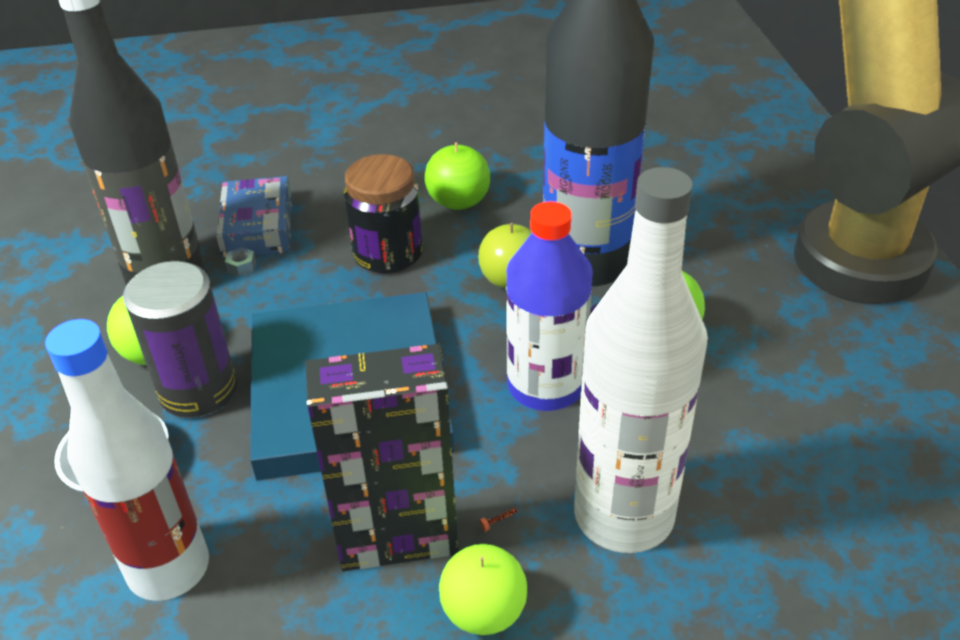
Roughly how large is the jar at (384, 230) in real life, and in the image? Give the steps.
Physical size ≈ 11.0 cm
Opposite edges: (377, 155), (389, 272)
Size in pixels = √((389 − 377)² + (272 − 155)²) = 118 px
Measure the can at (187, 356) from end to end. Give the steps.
Physical size ≈ 13.2 cm
Opposite edges: (157, 264), (207, 414)
Size in pixels = √((207 − 157)² + (414 − 264)²) = 158 px
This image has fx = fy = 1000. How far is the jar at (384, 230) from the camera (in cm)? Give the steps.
Depth = focal length × physical size ÷ size in pixels = 1000 × 11.0 ÷ 118 = 93.2 cm
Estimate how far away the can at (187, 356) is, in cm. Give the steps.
Depth = focal length × physical size ÷ size in pixels = 1000 × 13.2 ÷ 158 = 83.5 cm
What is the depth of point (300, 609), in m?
0.703
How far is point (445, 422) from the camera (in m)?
0.632
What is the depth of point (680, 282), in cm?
59.2
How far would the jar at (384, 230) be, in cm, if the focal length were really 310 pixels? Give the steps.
Depth = focal length × physical size ÷ size in pixels = 310 × 11.0 ÷ 118 = 28.9 cm
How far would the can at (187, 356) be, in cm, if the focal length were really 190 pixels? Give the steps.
Depth = focal length × physical size ÷ size in pixels = 190 × 13.2 ÷ 158 = 15.9 cm
